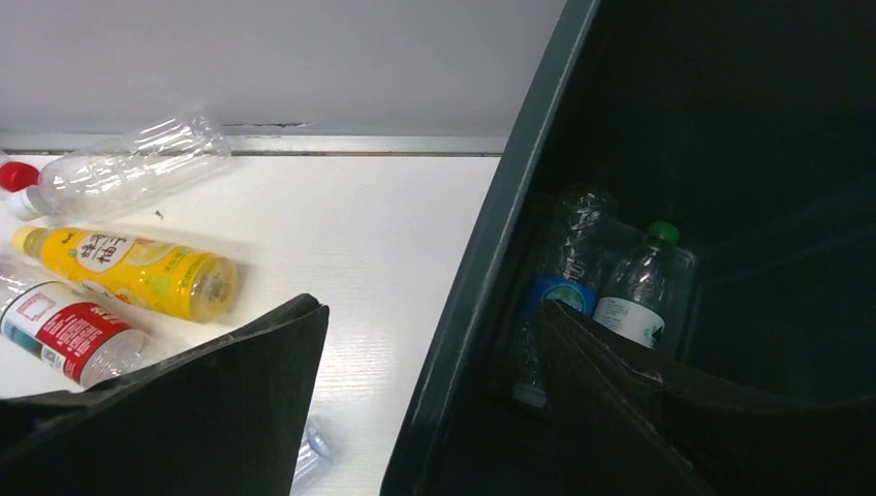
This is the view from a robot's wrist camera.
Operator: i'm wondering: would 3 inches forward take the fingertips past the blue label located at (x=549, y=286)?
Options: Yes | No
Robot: No
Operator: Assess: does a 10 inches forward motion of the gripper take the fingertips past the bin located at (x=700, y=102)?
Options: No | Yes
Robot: Yes
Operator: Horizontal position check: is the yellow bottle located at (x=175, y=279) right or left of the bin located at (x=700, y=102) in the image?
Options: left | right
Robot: left
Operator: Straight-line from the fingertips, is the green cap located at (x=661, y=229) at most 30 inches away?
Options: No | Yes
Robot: Yes
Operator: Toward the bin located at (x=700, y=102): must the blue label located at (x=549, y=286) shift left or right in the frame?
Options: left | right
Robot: right
